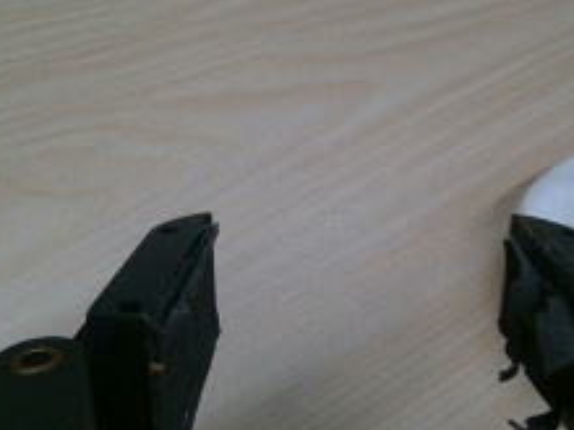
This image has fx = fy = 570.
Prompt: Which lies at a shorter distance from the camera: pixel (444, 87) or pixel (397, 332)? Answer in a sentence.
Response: Of pixel (444, 87) and pixel (397, 332), nearest the camera position is pixel (397, 332).

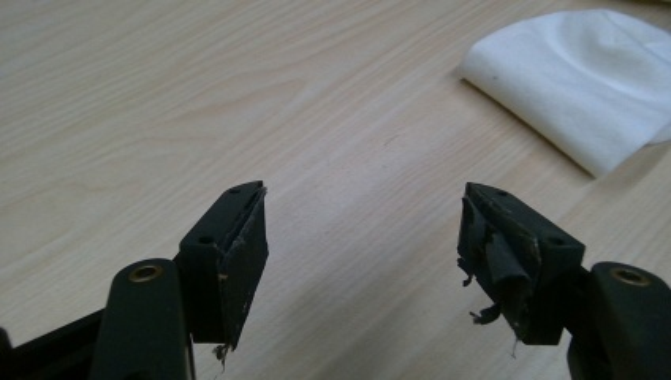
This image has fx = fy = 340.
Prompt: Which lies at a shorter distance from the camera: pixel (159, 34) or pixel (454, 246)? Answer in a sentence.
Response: Of pixel (159, 34) and pixel (454, 246), nearest the camera position is pixel (454, 246).

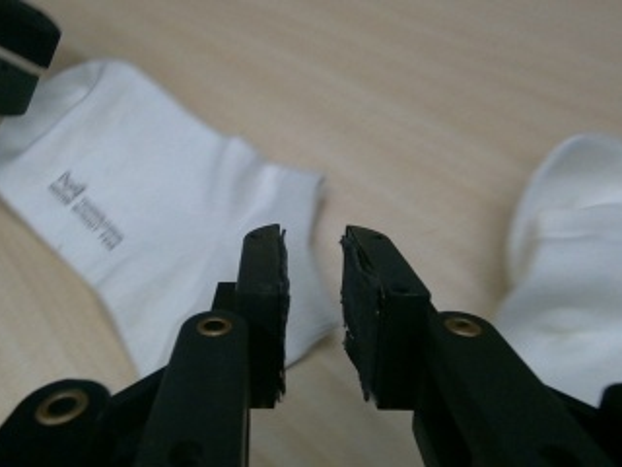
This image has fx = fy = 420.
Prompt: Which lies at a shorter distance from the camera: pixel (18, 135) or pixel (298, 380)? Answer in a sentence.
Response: Of pixel (18, 135) and pixel (298, 380), nearest the camera position is pixel (298, 380).

